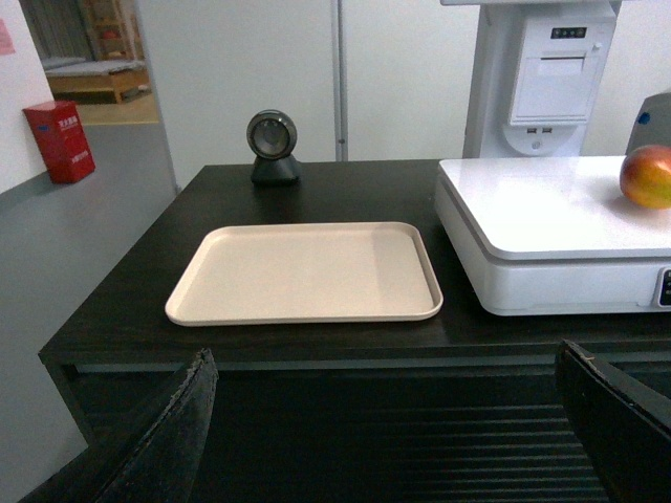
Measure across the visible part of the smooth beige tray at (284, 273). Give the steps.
True size ≈ 30.1 cm
Edge pixels: (182, 276), (432, 270)
Size in pixels = sqrt((432 - 182)^2 + (276 - 270)^2) = 250 px
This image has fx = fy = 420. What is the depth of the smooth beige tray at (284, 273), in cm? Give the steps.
Distance = focal length * true size / size in pixels = 420 * 30.1 / 250 = 50.6 cm
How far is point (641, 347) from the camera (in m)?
0.406
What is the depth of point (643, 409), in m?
0.074
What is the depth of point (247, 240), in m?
0.606
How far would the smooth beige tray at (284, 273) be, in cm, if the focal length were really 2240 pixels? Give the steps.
Distance = focal length * true size / size in pixels = 2240 * 30.1 / 250 = 269.7 cm
